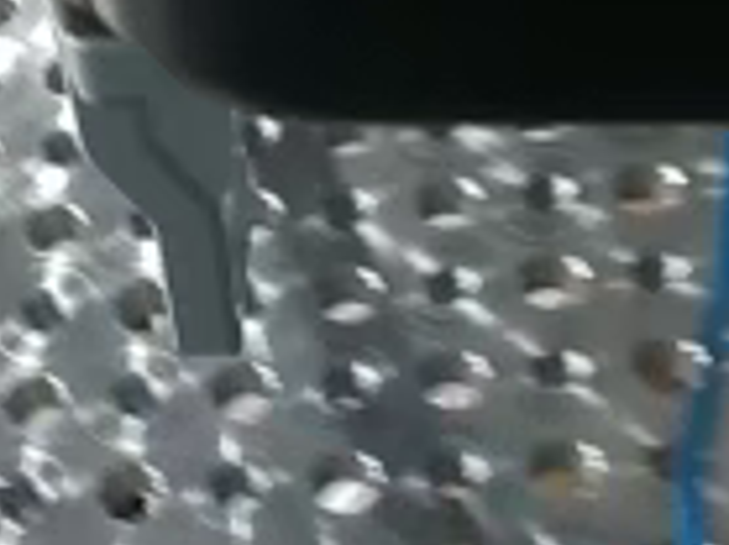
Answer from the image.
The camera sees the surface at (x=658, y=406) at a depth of 0.206m.
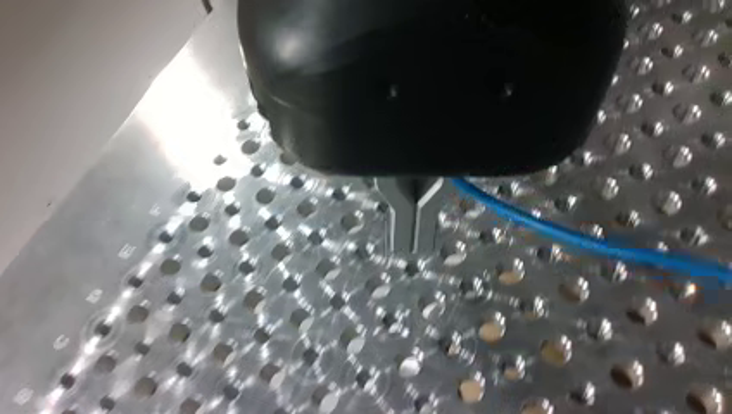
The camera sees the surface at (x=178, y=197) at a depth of 0.221m.
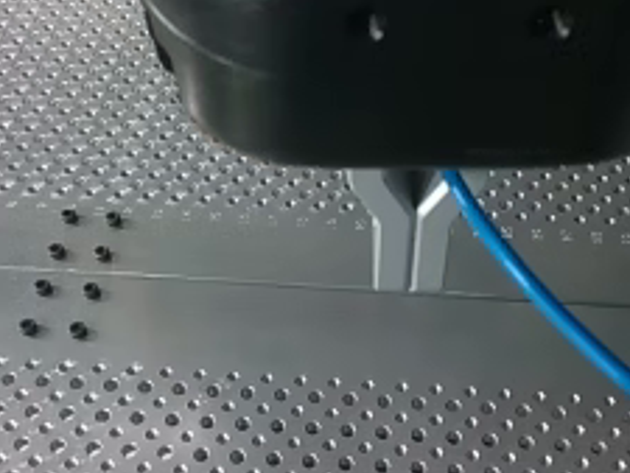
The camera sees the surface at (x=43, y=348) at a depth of 0.518m.
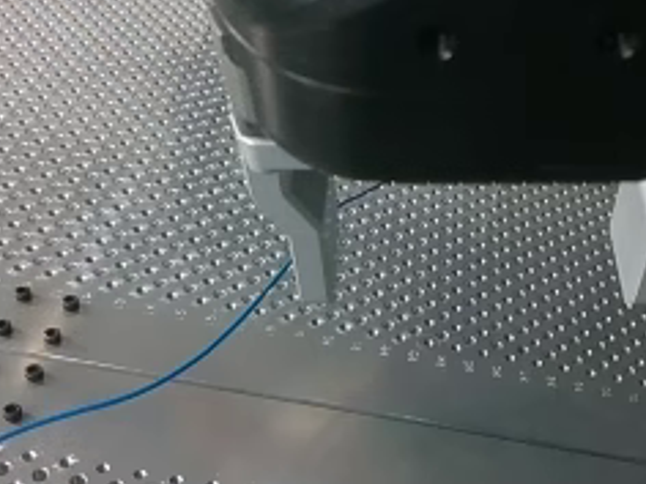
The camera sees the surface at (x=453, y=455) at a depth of 0.510m.
